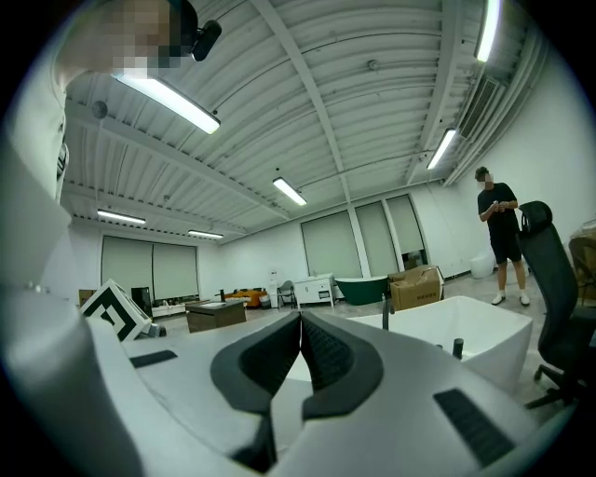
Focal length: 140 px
Q1. How far away does the spot at pixel (310, 243) sit from the point where this was shot?
Options: 4.43 meters | 2.79 meters | 1.76 meters | 1.11 meters
A1. 4.43 meters

Q2. distance camera the spot at pixel (260, 245)
Options: 9.14 meters | 1.51 meters | 2.75 meters | 5.02 meters
A2. 5.02 meters

Q3. 7.9 meters: is the spot at pixel (337, 202) farther than that from the camera?
Options: No | Yes
A3. No

Q4. What is the distance between the camera and the spot at pixel (413, 286)?
Options: 1.89 meters | 3.64 meters
A4. 1.89 meters

Q5. Of the two, the spot at pixel (360, 185) and the spot at pixel (274, 282), which one is farther back?
Options: the spot at pixel (360, 185) | the spot at pixel (274, 282)
A5. the spot at pixel (274, 282)

Q6. Distance of the spot at pixel (337, 202) relative to the spot at pixel (310, 243)?
Options: 1.51 meters | 1.00 meters
A6. 1.51 meters

Q7. Depth estimate for the spot at pixel (296, 207), please.
Options: 2.45 meters | 4.26 meters
A7. 4.26 meters

